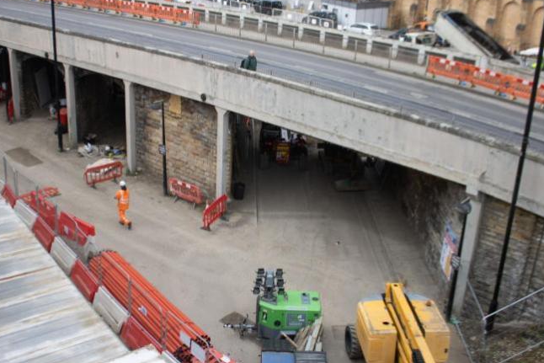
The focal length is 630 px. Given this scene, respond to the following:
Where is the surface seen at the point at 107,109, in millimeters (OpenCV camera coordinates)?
(-8785, -3865, 33340)

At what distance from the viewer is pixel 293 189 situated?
26078 mm

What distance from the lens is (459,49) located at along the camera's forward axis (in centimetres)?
3411

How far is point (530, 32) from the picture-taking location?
5029cm

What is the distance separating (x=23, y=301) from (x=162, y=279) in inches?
278

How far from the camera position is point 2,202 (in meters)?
15.5

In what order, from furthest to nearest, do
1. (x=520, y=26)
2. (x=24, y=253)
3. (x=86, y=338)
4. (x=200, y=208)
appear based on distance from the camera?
(x=520, y=26)
(x=200, y=208)
(x=24, y=253)
(x=86, y=338)

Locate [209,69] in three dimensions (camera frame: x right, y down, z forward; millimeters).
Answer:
(-2252, -4014, 22578)

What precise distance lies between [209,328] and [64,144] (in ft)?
52.7

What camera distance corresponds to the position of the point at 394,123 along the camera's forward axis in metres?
18.6

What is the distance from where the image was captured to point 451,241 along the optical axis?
18107mm

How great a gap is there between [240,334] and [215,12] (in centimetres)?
2246

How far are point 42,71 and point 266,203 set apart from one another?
17.4m

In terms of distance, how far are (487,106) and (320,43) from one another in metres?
10.0

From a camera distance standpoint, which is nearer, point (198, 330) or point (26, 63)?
point (198, 330)

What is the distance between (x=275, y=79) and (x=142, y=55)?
21.4 feet

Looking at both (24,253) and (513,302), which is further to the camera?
(513,302)

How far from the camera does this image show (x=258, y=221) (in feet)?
75.8

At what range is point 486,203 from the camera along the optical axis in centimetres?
1700

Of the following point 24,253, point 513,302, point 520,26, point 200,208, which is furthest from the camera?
point 520,26

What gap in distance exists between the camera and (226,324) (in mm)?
16866

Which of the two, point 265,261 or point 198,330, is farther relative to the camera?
point 265,261

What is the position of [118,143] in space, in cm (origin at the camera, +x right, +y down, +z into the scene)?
(-736, -181, 2996)
